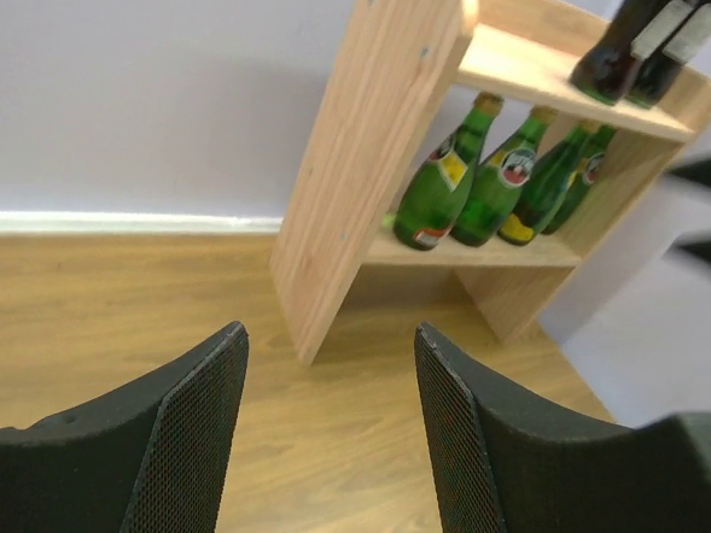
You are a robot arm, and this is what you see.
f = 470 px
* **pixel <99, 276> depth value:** 0.638 meters
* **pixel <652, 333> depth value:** 0.797 meters
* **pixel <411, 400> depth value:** 0.675 meters
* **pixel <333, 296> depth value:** 0.564 meters
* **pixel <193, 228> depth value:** 0.776 meters
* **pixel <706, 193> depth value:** 0.394 meters
